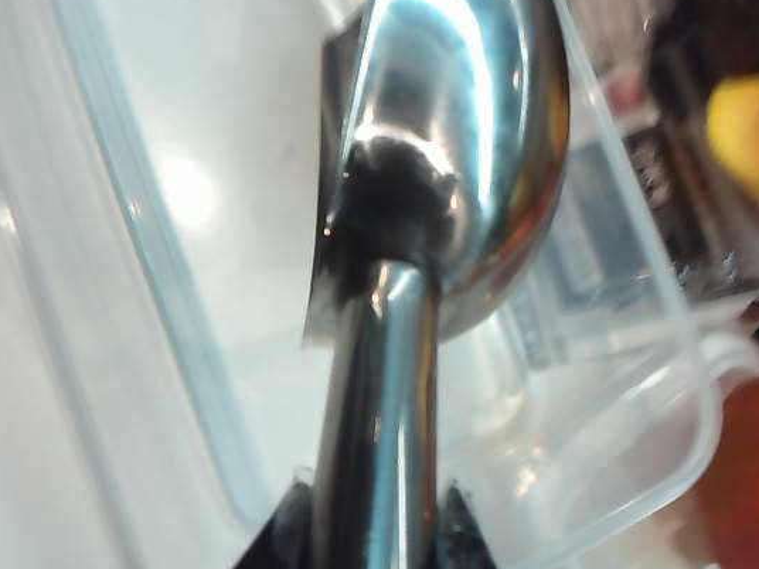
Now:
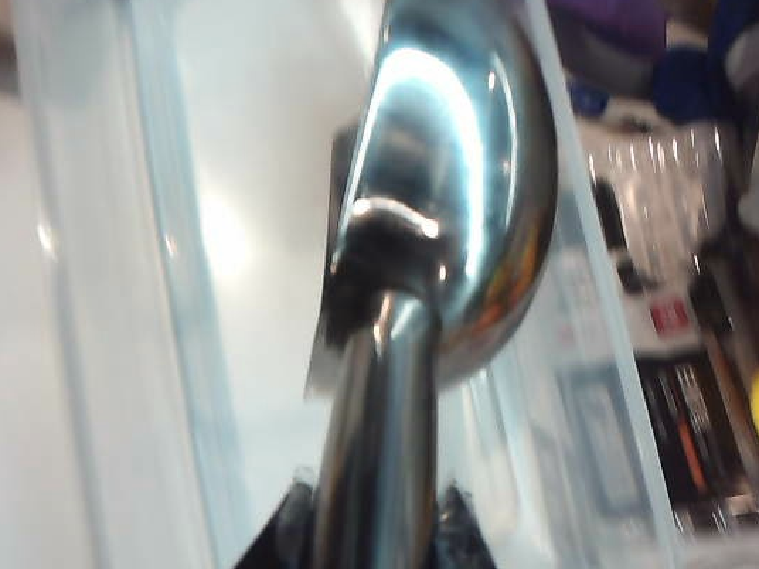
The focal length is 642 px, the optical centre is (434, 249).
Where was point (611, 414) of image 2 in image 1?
[573, 204]
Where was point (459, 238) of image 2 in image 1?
moved
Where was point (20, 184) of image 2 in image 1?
out of view
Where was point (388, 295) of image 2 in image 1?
moved
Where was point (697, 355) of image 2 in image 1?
[655, 133]
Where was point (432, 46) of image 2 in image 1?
moved
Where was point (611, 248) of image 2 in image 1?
hidden
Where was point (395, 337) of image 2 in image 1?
moved
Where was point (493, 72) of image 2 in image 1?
moved
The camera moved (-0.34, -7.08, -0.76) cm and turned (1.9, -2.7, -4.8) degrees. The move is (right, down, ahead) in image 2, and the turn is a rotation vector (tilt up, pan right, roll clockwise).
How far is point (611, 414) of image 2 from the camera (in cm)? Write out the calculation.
Match in image 1: (573, 204)
Lens distortion: small
Without the rotation = (573, 204) rotated by (-1.9, 2.7, 4.8) degrees = (607, 238)
Shift in y = 238 − 414 = -176 px
Pixels from centre = 238 − 249 = -11 px
Depth = (focal length × move down − pixels from centre × move ahead) / shift = (642 × (-7.08) − (-11) × (-0.76)) / (-176) = (-4545.36 − 8.36) / (-176) = -4553.72 / (-176) = 25.9 cm
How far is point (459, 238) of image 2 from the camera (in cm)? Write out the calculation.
Match in image 1: it moved, so can't triangulate
Estimated depth ≈ 11.5 cm
